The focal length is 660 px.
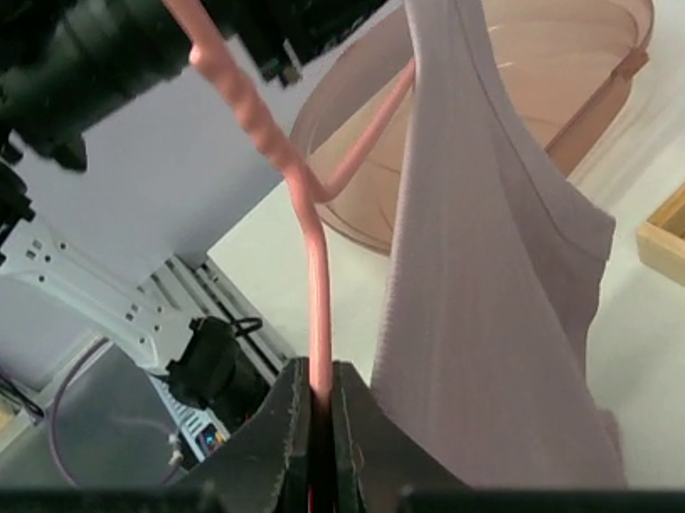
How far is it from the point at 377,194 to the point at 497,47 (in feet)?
0.857

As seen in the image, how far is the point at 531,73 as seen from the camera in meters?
0.868

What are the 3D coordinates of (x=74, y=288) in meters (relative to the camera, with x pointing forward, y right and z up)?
(0.577, -0.237, -0.028)

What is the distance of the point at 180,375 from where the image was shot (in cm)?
65.3

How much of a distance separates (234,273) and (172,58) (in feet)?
2.130

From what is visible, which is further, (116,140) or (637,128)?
(116,140)

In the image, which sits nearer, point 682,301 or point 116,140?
point 682,301

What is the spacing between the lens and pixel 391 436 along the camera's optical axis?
0.311ft

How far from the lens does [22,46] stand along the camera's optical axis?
270mm

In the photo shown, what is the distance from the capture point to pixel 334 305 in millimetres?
798

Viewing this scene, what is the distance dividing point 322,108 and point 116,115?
263 mm

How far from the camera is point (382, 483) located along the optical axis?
0.252ft

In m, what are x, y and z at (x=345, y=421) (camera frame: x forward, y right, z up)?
(0.101, 0.001, -0.025)

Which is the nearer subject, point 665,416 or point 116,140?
point 665,416

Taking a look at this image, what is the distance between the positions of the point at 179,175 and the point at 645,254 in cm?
61.5

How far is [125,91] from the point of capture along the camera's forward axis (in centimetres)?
28.7

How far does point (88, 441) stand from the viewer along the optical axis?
851 millimetres

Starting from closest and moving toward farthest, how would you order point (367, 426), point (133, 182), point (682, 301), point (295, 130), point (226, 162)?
1. point (367, 426)
2. point (682, 301)
3. point (295, 130)
4. point (133, 182)
5. point (226, 162)

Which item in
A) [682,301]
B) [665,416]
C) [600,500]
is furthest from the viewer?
[682,301]

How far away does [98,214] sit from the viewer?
2.943 feet

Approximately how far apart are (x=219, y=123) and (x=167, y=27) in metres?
0.684

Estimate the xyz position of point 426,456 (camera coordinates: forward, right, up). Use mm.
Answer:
(87, 11, -27)

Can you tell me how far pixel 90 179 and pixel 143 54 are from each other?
2.104ft
